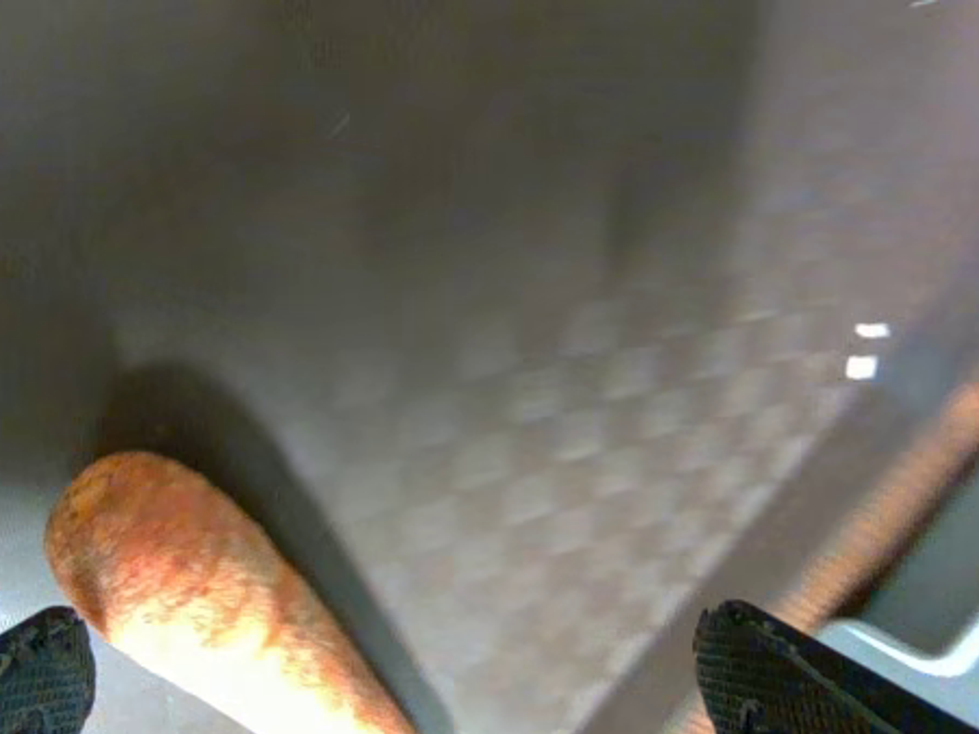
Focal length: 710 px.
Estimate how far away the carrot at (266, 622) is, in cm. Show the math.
Actual span: about 2.4 cm
Opposite edges: (196, 693), (305, 584)
Apparent span = sqrt((305 - 196)^2 + (693 - 584)^2) = 154 px
Depth = focal length * actual span / apparent span = 710 * 2.4 / 154 = 11.1 cm
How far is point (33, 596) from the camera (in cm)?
11.8
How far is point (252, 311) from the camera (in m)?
0.12
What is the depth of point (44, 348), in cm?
10.4
